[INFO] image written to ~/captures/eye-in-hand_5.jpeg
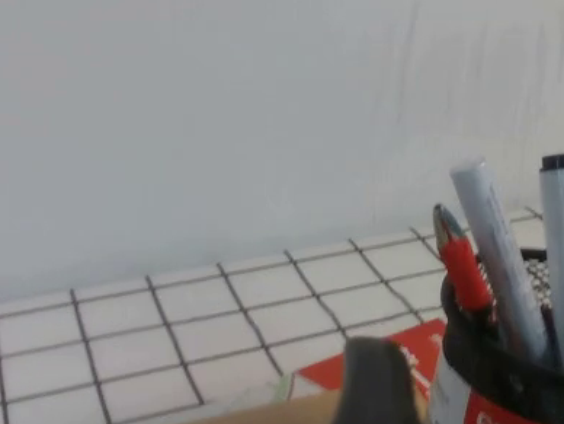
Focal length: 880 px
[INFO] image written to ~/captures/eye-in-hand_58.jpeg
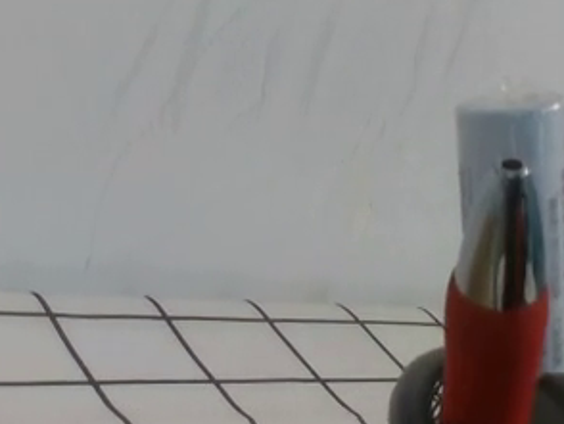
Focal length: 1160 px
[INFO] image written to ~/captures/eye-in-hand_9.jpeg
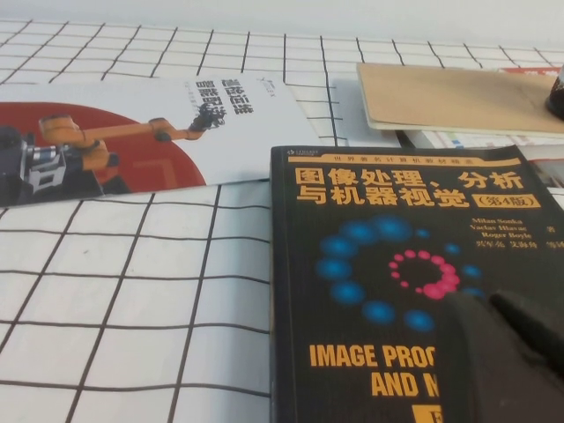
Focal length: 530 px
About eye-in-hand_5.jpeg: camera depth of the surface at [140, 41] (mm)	500
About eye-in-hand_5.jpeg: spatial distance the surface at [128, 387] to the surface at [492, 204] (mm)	228
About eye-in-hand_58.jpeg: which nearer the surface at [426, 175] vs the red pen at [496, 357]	red pen at [496, 357]
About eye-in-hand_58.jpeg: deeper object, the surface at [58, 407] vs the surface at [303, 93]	surface at [303, 93]
